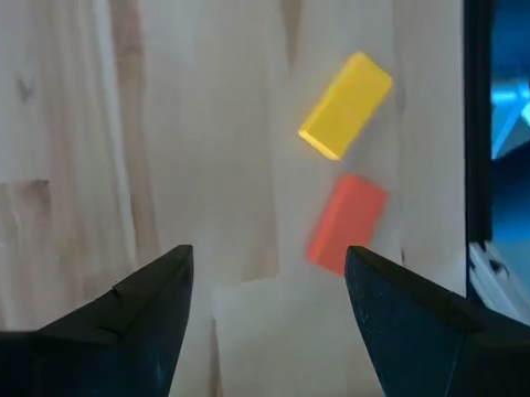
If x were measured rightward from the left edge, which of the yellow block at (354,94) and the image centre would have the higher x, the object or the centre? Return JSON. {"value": "the object"}
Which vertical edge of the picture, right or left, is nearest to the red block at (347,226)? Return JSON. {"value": "right"}
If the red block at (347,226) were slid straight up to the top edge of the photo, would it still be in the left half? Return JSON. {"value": "no"}
